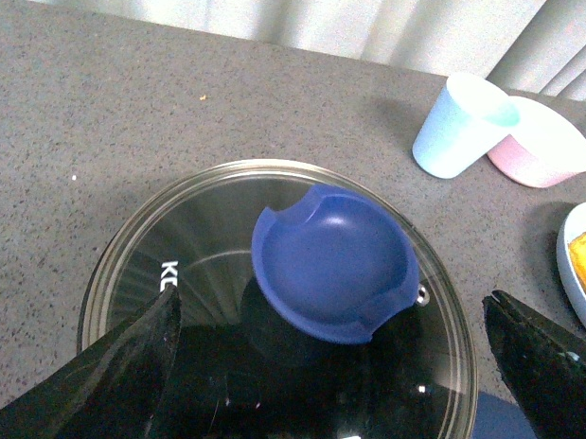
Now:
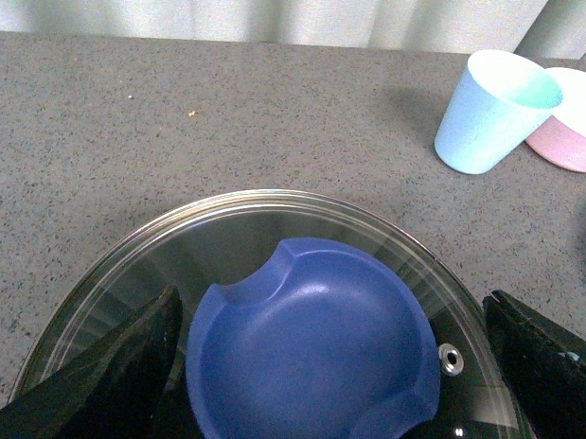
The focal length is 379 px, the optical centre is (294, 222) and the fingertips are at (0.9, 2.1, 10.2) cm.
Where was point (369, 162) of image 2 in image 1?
[356, 158]
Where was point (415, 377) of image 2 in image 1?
[400, 282]
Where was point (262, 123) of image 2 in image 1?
[265, 114]
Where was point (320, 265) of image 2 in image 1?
[336, 205]
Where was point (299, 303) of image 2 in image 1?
[321, 230]
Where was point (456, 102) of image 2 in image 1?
[434, 115]
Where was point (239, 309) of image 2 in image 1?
[285, 227]
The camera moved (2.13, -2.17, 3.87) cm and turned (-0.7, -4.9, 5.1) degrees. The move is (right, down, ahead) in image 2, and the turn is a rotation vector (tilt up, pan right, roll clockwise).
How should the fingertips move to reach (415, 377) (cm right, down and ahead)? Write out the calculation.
Same point in image 1: (400, 282)
Lens distortion: small
With the camera's turn undone = (400, 282) rotated by (0.7, 4.9, -5.1) degrees = (441, 268)
Parallax in y = 268 - 377 = -109 px
Pixels from centre = 268 - 222 = 46 px
Depth = (focal length * move down - pixels from centre * move ahead) / parallax = (379 * (-2.17) - 46 * 3.87) / (-109) = (-822.43 - 178.02) / (-109) = -1000.45 / (-109) = 9.2 cm
Right of the camera = (x - centre x) * depth / focal length = (415 - 294) * 9.2 / 379 = 2.9 cm
Down from the camera = (y - centre y) * depth / focal length = (377 - 222) * 9.2 / 379 = 3.8 cm
From the fingertips = (right, down, depth) - fingertips = (2.9, 3.8, 9.2) - (0.9, 2.1, 10.2) = (2.0, 1.7, -1.0) cm
Would the fingertips close on that exact spot? maybe
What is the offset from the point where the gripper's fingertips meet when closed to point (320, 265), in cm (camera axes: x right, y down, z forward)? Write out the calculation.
Same point in image 1: (336, 205)
Lens distortion: small
With the camera's turn undone = (336, 205) rotated by (0.7, 4.9, -5.1) degrees = (367, 195)
Parallax in y = 195 - 265 = -70 px
Pixels from centre = 195 - 222 = -27 px
Depth = (focal length * move down - pixels from centre * move ahead) / parallax = (379 * (-2.17) - (-27) * 3.87) / (-70) = (-822.43 - (-104.49)) / (-70) = -717.94 / (-70) = 10.3 cm
Right of the camera = (x - centre x) * depth / focal length = (320 - 294) * 10.3 / 379 = 0.7 cm
Down from the camera = (y - centre y) * depth / focal length = (265 - 222) * 10.3 / 379 = 1.2 cm
From the fingertips = (right, down, depth) - fingertips = (0.7, 1.2, 10.3) - (0.9, 2.1, 10.2) = (-0.2, -0.9, 0.1) cm
Would the fingertips close on that exact spot? maybe
